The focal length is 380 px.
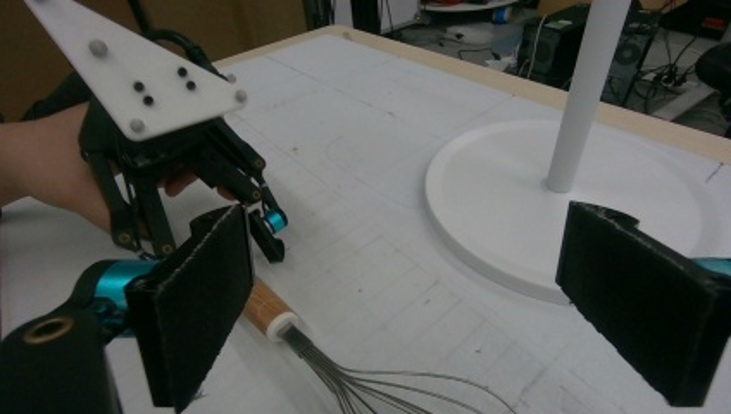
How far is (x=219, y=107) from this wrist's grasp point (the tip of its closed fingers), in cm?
12.7

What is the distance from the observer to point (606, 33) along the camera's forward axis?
21.1cm

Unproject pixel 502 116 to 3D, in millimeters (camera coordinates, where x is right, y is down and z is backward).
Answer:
(147, -96, -401)

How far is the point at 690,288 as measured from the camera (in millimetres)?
62

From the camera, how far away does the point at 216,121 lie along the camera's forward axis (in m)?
0.237

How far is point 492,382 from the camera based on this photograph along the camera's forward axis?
0.647 feet

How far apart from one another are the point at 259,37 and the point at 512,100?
179.1cm

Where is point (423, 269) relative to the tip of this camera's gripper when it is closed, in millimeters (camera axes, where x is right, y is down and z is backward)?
(31, 37, -144)

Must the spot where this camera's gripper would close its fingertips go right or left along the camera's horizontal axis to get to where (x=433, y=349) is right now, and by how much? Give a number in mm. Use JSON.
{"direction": "right", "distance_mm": 30}

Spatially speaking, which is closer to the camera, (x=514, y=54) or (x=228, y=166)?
(x=228, y=166)

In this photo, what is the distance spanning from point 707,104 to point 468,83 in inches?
67.70

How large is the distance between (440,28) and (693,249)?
2796 mm

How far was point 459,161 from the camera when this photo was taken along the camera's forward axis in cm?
32.8

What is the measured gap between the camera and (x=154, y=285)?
62 millimetres

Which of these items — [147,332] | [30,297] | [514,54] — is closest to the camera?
[147,332]

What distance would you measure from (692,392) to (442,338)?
16.1 centimetres

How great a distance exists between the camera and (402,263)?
0.263 meters

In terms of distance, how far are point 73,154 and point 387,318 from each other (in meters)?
0.215

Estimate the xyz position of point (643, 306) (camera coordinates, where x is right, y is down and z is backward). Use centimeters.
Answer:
(5.4, 1.9, -7.1)

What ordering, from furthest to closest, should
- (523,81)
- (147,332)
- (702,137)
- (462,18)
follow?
(462,18)
(523,81)
(702,137)
(147,332)

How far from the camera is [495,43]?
2.354 meters

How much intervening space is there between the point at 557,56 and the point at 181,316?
173.2 cm

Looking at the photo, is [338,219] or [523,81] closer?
[338,219]

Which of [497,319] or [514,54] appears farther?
[514,54]

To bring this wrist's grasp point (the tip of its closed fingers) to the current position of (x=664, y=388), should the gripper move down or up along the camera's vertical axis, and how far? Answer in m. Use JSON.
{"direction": "down", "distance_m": 0.027}

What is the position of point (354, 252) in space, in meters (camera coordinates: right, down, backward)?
(-0.008, 0.034, -0.274)

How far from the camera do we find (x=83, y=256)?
0.297 m
